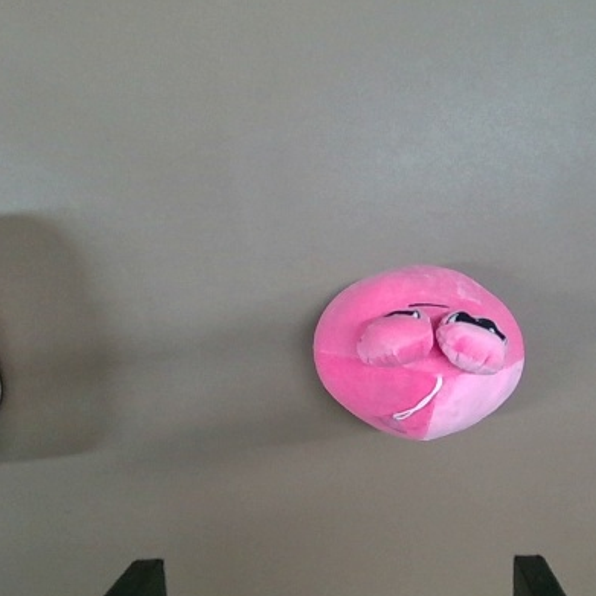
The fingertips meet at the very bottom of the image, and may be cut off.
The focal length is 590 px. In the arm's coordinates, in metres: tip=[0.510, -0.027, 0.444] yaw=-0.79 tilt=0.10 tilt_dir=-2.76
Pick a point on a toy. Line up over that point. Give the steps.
Toy: at (416, 346)
Going straight down, the gripper lands at: (373, 359)
Error right in the picture ≈ 0.031 m
Error up in the picture ≈ 0.011 m
Picture right, in the arm's axes = (cos(yaw), sin(yaw)) = (cos(-0.79), sin(-0.79)) = (0.704, -0.710)
Picture up, in the arm's axes = (-sin(yaw), cos(yaw)) = (0.710, 0.704)
Move = error right · picture right + error up · picture up = 0.031 · (0.704, -0.710) + 0.011 · (0.710, 0.704) = (0.030, -0.014) m
New position = tip + move = (0.510, -0.027) + (0.030, -0.014) = (0.540, -0.041) m
Length of the move = √(0.030² + (-0.014)²) = 0.033 m
Already lined up (within 0.02 m)? 0.033 ≥ 0.02, so no
